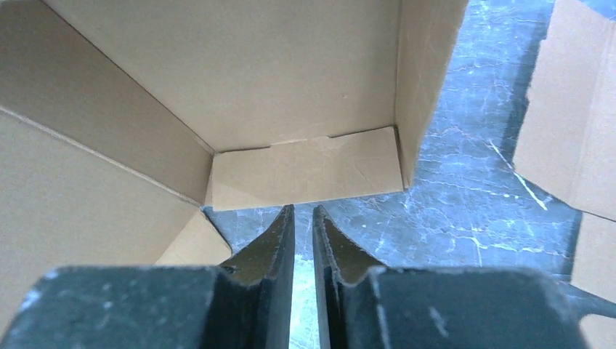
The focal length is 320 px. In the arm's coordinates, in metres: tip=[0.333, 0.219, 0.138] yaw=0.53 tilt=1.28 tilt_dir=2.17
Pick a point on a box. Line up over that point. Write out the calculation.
Box: pixel (242, 105)
Going straight down, the gripper lands at: (337, 250)
Gap right in the picture ≈ -0.059 m
Gap up in the picture ≈ 0.099 m
Picture right, in the arm's axes = (cos(yaw), sin(yaw)) = (cos(0.53), sin(0.53)) = (0.863, 0.506)
Picture up, in the arm's axes = (-sin(yaw), cos(yaw)) = (-0.506, 0.863)
Move = gap right × picture right + gap up × picture up = -0.059 × (0.863, 0.506) + 0.099 × (-0.506, 0.863) = (-0.101, 0.056) m
New position = tip + move = (0.333, 0.219) + (-0.101, 0.056) = (0.232, 0.275) m
Distance to move = √((-0.101)² + 0.056²) = 0.115 m
Lined up before the move (within 0.02 m)? 0.115 ≥ 0.02, so no
